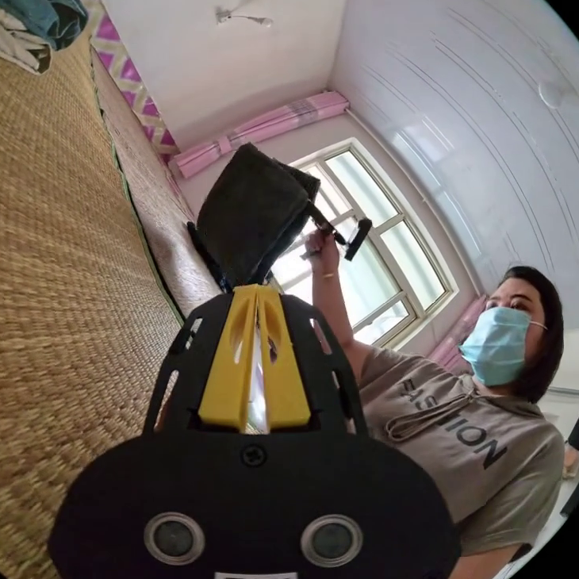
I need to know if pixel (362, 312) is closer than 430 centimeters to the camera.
yes
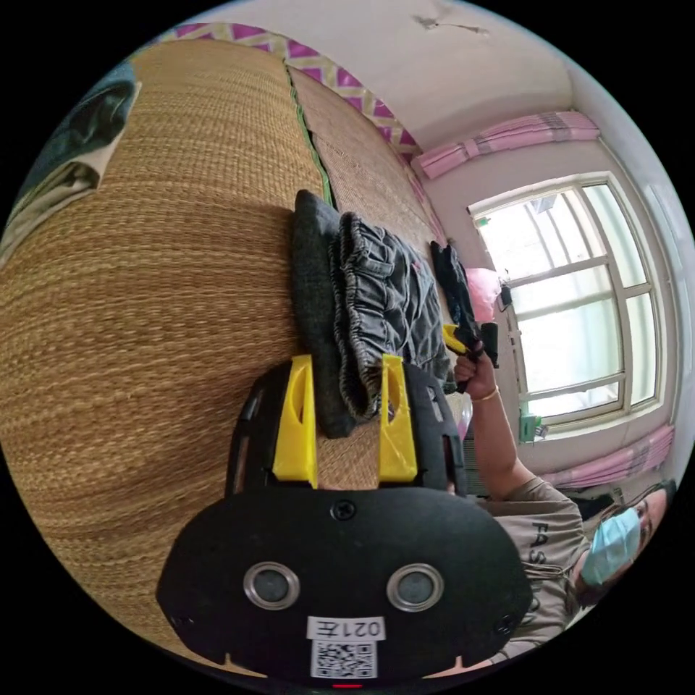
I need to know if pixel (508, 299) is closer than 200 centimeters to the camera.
yes
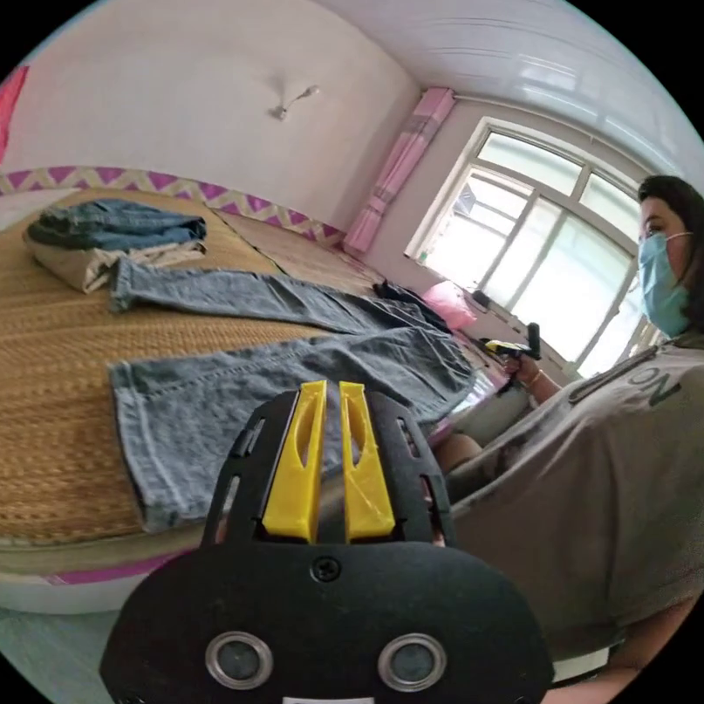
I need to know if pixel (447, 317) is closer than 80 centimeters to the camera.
no
